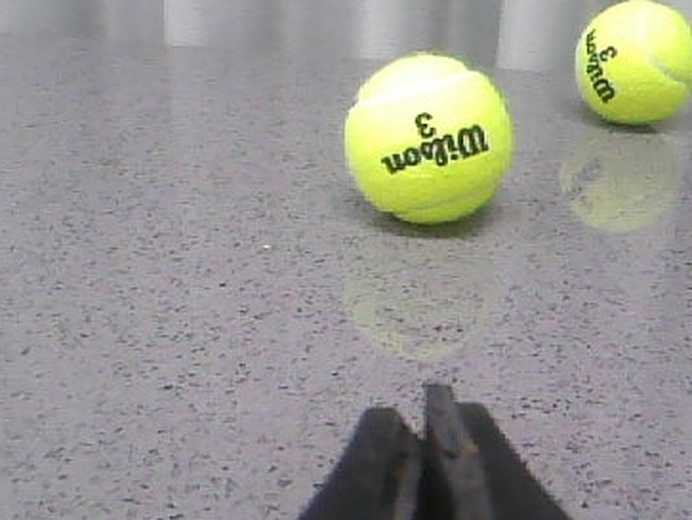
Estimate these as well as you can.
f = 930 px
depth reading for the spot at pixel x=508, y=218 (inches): 15.7
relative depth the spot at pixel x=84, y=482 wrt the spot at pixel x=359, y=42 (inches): -16.5
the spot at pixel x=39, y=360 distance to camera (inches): 11.4
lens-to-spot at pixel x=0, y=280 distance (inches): 13.3
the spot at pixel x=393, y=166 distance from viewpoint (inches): 14.1
